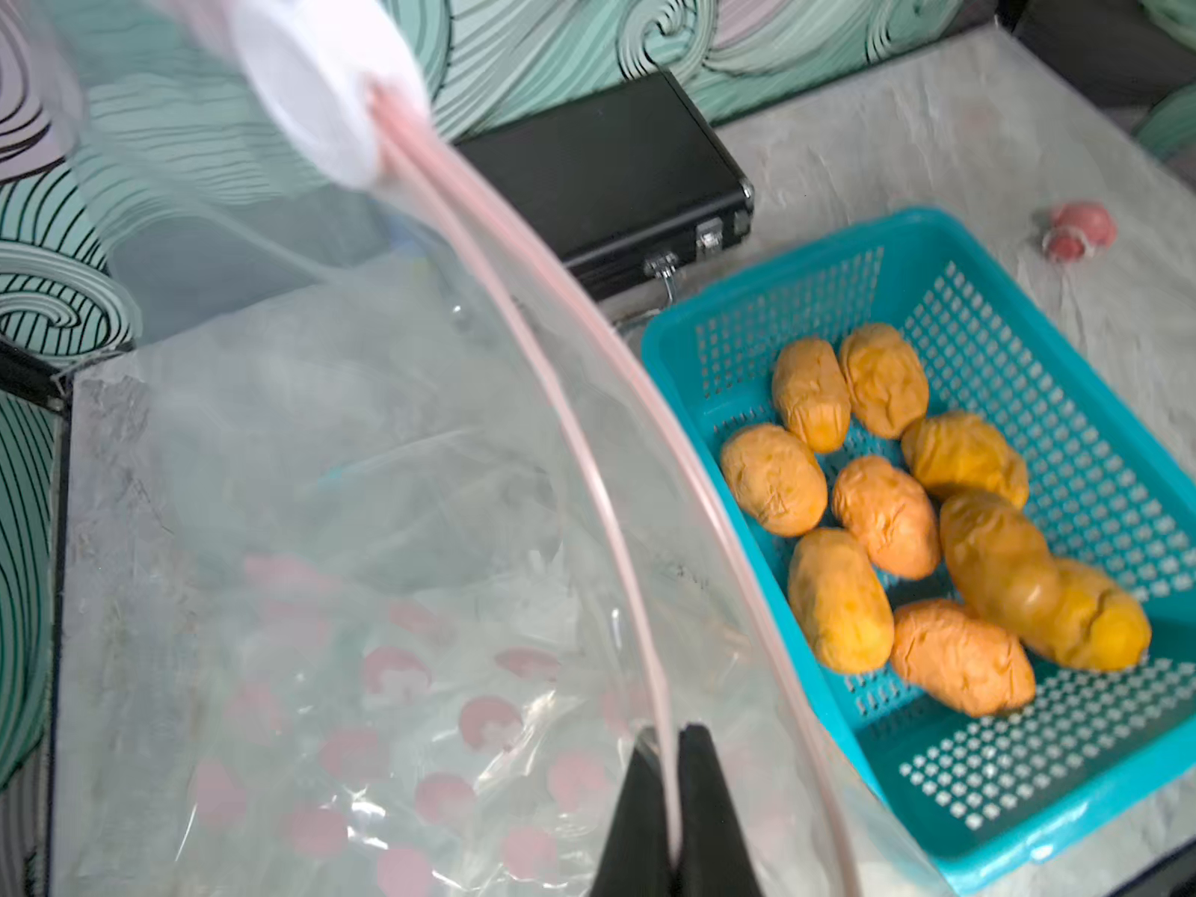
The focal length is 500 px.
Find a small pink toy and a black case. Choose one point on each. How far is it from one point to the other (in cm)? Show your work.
Small pink toy: pixel (1082, 226), depth ~ 48.4 cm
Black case: pixel (619, 176), depth ~ 48.6 cm
Difference in the image plane ~ 45.0 cm
Depth difference = 48.6 - 48.4 = 0.2 cm
Straight-line distance = sqrt(difference in the image plane**2 + depth difference**2) = sqrt(45.0**2 + 0.2**2) = 45.0 cm
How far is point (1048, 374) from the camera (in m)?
0.351
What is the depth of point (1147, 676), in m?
0.299
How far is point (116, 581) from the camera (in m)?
0.427
